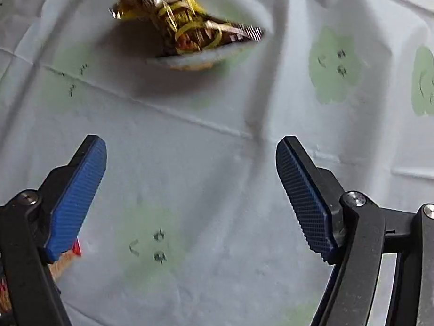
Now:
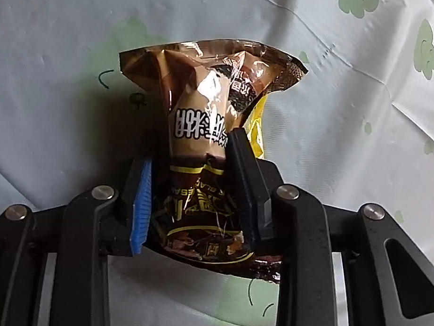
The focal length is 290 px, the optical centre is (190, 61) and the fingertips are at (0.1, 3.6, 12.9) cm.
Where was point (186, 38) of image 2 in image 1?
[183, 205]
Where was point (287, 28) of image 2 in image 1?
[266, 159]
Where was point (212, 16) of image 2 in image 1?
[198, 176]
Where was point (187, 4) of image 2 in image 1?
[176, 173]
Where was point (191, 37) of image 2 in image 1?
[187, 203]
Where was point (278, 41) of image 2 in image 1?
[260, 176]
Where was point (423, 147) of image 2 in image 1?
out of view
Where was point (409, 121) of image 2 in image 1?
[416, 177]
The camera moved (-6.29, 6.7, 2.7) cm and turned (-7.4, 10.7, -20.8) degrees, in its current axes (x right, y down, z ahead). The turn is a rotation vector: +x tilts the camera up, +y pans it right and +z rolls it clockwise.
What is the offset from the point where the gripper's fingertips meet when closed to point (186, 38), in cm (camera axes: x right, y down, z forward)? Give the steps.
In image 1: (183, 205)
Lens distortion: too large to triangulate
Depth by eye ~ 14.9 cm
Right of the camera = (x - centre x) * depth / focal length = (186 - 190) * 14.9 / 290 = -0.2 cm
Down from the camera = (y - centre y) * depth / focal length = (38 - 61) * 14.9 / 290 = -1.2 cm
Offset = (right, down, depth) - fingertips = (-0.2, -1.2, 14.9) - (0.1, 3.6, 12.9) = (-0.3, -4.8, 2.0) cm
If I closed now, would that point be between the fingertips? no
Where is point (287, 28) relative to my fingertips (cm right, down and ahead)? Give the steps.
In image 1: (266, 159)
Lens distortion: small
Corrected for the turn = (266, 159) rotated by (7.4, -10.7, 20.8) degrees = (179, 128)
Parallax in x = 179 - 287 = -108 px
Pixels from centre = 179 - 190 = -11 px
Depth = (focal length * move right - pixels from centre * move ahead) / parallax = (290 * (-6.29) - (-11) * 2.7) / (-108) = (-1824.1 - (-29.7)) / (-108) = -1794.4 / (-108) = 16.6 cm
Right of the camera ~ 5.8 cm
Down from the camera ~ -2.0 cm
Offset = (right, down, depth) - fingertips = (5.8, -2.0, 16.6) - (0.1, 3.6, 12.9) = (5.7, -5.6, 3.7) cm
If I closed now, would that point be between the fingertips? no
